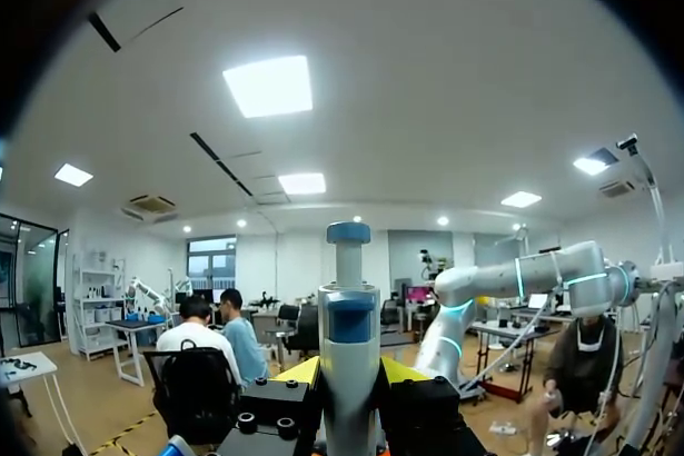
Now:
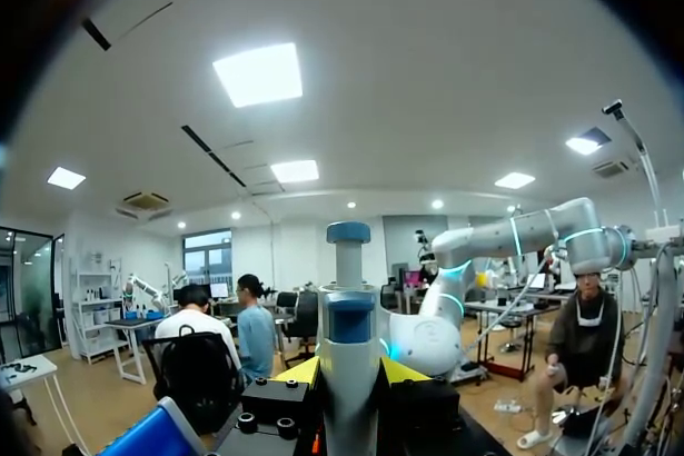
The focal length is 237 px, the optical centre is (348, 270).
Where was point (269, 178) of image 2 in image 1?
[276, 189]
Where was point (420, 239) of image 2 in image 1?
[425, 259]
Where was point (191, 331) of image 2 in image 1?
[193, 346]
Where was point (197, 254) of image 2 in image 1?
[201, 258]
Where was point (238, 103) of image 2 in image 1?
[247, 114]
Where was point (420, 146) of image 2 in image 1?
[428, 163]
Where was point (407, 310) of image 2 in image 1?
[408, 327]
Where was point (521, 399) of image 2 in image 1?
[516, 422]
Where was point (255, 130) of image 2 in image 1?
[263, 141]
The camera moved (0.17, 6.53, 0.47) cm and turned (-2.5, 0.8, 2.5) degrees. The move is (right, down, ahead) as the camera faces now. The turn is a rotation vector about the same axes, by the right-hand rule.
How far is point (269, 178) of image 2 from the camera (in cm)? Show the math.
In image 1: (276, 189)
Lens distortion: too large to triangulate
Estimated depth ≈ 315.7 cm
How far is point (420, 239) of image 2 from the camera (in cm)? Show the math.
In image 1: (425, 259)
Lens distortion: small
Without the rotation = (425, 259) rotated by (2.5, -0.8, -2.5) degrees = (421, 245)
Parallax in y = 245 - 239 = 6 px, too small to triangulate
Estimated depth ≈ 236.1 cm
